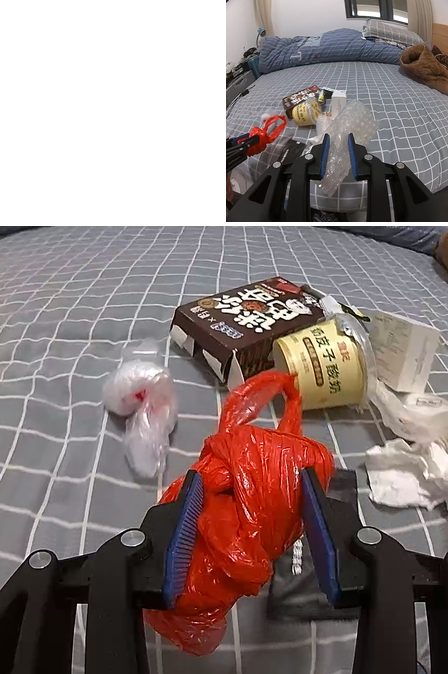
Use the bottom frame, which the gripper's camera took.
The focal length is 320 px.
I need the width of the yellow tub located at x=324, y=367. 0.067m
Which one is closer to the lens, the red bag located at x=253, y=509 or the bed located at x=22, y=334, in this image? the red bag
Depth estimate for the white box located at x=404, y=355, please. 0.268m
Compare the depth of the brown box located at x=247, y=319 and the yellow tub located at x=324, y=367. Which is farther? the brown box
